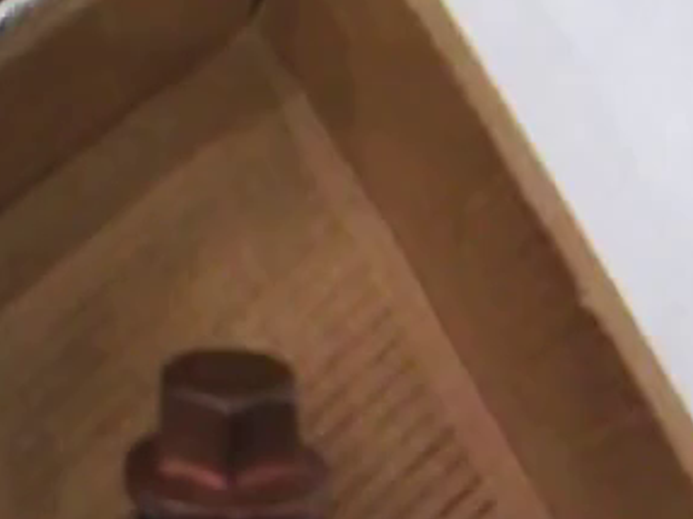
**Looking at this photo, is pixel (242, 442) farther from the camera than pixel (310, 322)?
Options: No | Yes**
No

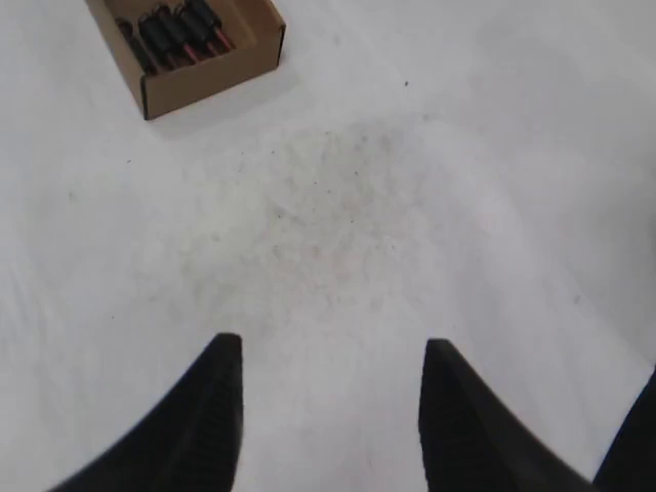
**Looking at this photo, is pixel (400, 294) farther from the camera than pixel (207, 56)?
Options: Yes | No**
No

